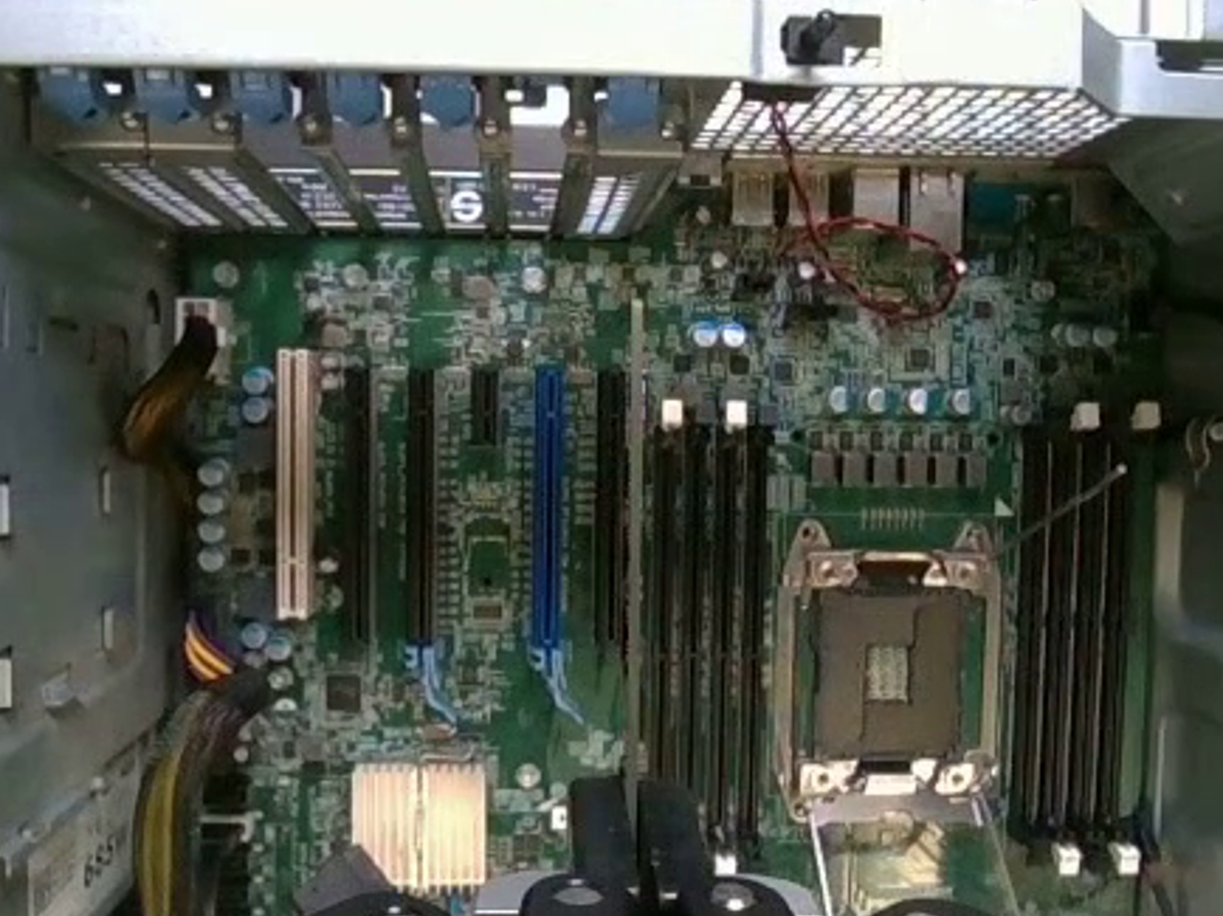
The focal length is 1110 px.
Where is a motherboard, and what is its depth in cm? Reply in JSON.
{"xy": [556, 511], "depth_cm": 36.4}
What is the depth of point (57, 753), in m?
0.276
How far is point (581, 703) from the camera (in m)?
0.371
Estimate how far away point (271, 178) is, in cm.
28.7
